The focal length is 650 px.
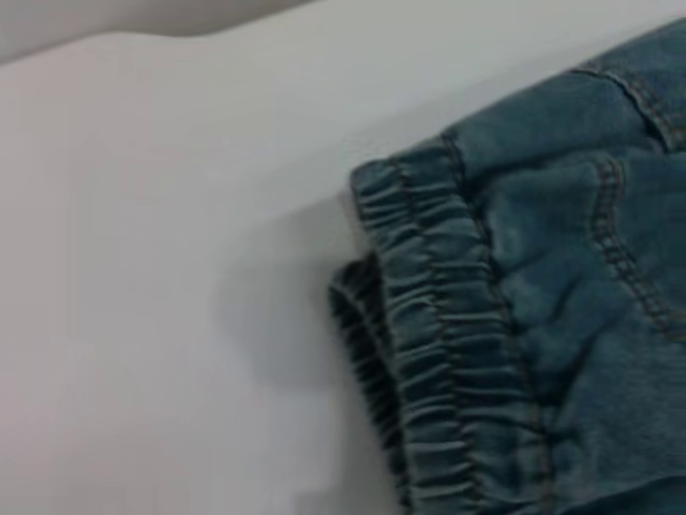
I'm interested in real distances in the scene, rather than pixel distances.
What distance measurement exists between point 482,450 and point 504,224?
81mm

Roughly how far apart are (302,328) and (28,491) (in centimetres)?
11.0

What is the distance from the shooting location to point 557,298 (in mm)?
231

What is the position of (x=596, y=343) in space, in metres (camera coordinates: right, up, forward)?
(0.088, -0.028, 0.221)

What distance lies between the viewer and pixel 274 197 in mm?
277

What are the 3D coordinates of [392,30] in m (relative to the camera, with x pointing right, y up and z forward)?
(0.027, 0.109, 0.311)

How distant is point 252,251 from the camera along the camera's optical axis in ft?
0.878

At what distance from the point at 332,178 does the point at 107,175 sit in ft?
0.319

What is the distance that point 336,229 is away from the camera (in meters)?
0.271

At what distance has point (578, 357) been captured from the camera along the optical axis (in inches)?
8.59

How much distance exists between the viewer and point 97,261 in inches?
10.51

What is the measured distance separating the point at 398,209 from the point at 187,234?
0.090 metres

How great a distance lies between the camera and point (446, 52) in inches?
11.99

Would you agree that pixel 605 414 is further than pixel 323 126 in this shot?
No

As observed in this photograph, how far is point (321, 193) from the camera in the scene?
0.277 m

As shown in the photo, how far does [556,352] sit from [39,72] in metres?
0.257

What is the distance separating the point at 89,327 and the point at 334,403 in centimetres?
10.0

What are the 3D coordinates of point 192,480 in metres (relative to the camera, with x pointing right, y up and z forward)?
(-0.049, -0.075, 0.224)

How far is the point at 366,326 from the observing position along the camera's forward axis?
0.249 m
